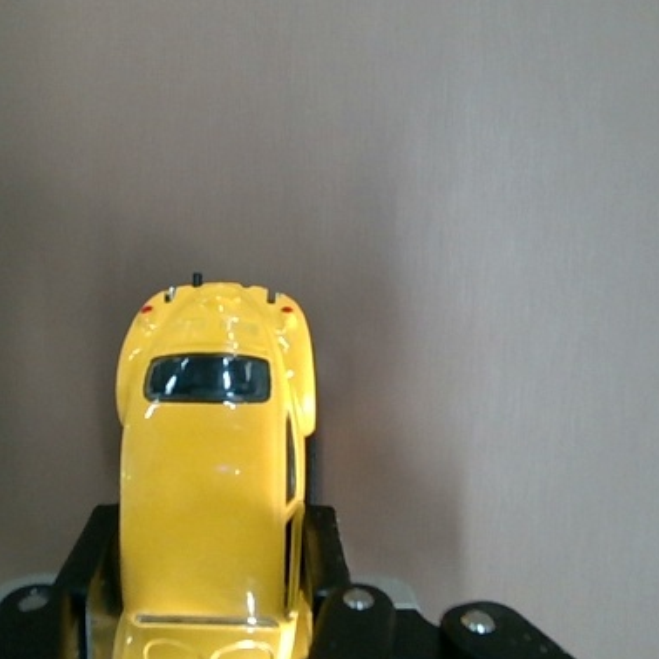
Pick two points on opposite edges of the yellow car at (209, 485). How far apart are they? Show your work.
Real span ≈ 3.7 cm
Edges: (121, 485), (304, 487)
Span in pixels = √((304 − 121)² + (487 − 485)²) = 183 px
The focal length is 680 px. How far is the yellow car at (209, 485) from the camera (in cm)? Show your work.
Distance = focal length × real span ÷ span in pixels = 680 × 3.7 ÷ 183 = 13.7 cm
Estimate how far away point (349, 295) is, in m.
0.16
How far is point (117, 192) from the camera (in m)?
0.17
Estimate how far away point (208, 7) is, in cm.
16.9
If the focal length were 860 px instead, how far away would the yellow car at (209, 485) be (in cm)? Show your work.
Distance = focal length × real span ÷ span in pixels = 860 × 3.7 ÷ 183 = 17.4 cm
